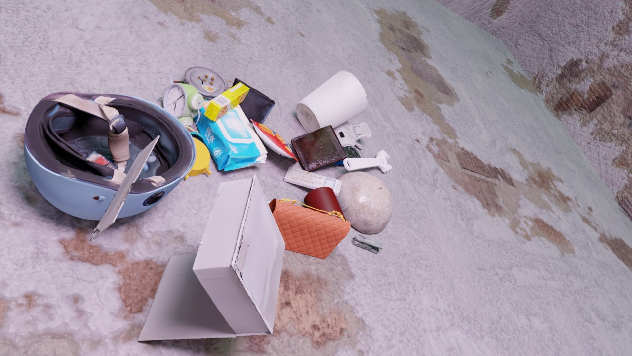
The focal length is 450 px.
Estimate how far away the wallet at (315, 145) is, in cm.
116.8
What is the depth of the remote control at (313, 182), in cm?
109.4
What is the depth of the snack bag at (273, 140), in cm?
109.2
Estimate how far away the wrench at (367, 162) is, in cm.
125.8
